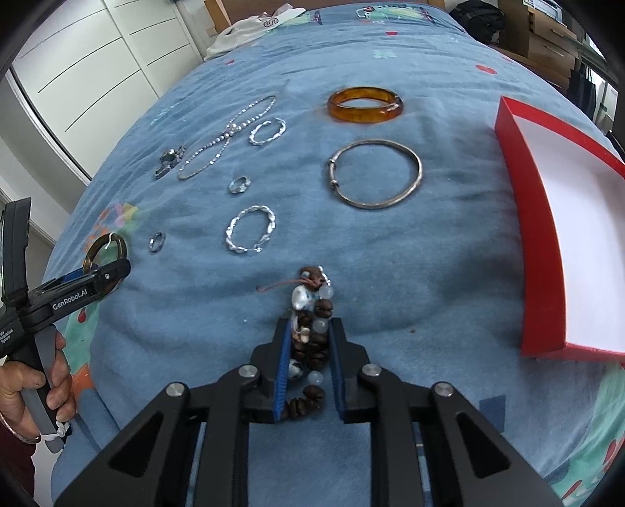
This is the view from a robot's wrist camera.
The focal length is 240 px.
Q1. Give me the range from the camera to the spot at pixel (446,299).
A1. Around 10.6 cm.

Q2. Is the spot at pixel (147,286) more distant from the camera than 7 cm?
A2. Yes

Q3. Less than 30 cm between the lens and the spot at pixel (492,122)?
A3. Yes

Q4. Is the spot at pixel (134,275) in excess of 30 cm from the lens?
A4. No

